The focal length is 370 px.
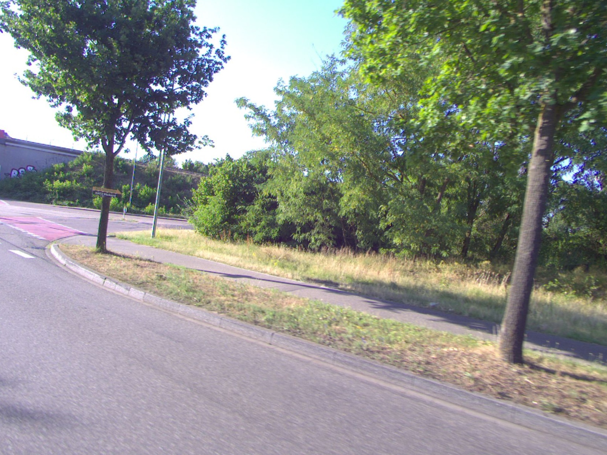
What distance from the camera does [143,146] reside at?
9.48m

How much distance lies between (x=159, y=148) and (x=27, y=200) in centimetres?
4119

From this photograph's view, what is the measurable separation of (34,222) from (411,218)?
21.3 meters

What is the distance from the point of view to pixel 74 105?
10.6 m

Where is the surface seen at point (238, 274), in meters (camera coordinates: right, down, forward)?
(-1.84, 1.28, 10.53)

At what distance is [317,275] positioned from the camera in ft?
39.0

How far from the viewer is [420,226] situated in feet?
47.8

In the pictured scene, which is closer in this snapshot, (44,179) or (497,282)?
(497,282)

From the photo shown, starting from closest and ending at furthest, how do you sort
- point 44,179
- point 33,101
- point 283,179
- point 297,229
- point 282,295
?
point 282,295 → point 33,101 → point 297,229 → point 283,179 → point 44,179

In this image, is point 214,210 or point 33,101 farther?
point 214,210

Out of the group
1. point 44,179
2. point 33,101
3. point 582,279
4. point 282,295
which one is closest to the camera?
point 282,295

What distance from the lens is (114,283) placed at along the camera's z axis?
752 cm

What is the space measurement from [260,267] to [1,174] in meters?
51.6

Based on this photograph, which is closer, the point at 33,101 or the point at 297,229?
the point at 33,101

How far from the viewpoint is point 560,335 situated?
7.34 m

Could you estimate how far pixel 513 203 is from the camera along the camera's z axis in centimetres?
1761

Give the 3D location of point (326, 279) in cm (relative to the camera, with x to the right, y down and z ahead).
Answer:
(70, 151, 1123)

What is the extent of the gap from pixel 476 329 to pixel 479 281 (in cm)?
693

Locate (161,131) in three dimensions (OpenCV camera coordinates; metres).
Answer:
(-3.77, -2.44, 10.03)

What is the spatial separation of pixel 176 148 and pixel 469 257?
49.1ft

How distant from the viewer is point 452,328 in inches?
274

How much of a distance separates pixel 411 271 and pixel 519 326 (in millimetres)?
10340

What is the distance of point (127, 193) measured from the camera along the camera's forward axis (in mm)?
45410
